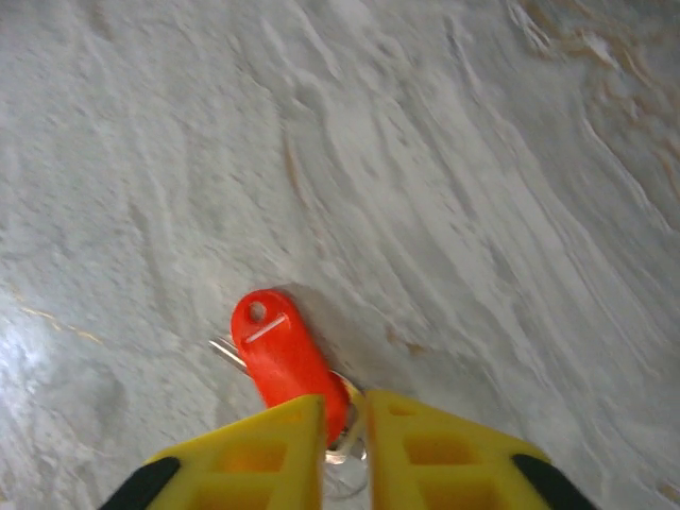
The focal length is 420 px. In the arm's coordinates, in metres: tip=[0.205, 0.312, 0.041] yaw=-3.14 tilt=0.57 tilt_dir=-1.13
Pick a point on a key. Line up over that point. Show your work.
Key: at (278, 356)
Going straight down, the gripper lands at: (368, 385)
Offset right in the image: about -0.024 m
Offset up in the image: about 0.009 m
Image right, in the arm's axes = (cos(yaw), sin(yaw)) = (cos(-3.14), sin(-3.14)) = (-1.000, -0.002)
Image up, in the arm's axes = (-sin(yaw), cos(yaw)) = (0.002, -1.000)
Move = offset right * image right + offset up * image up = -0.024 * (-1.000, -0.002) + 0.009 * (0.002, -1.000) = (0.024, -0.009) m
Goal = tip + move = (0.205, 0.312) + (0.024, -0.009) = (0.229, 0.303) m
Distance to move = sqrt(0.024^2 + (-0.009)^2) = 0.026 m
Lined up to begin with (within 0.02 m)? 0.026 >= 0.02, so no
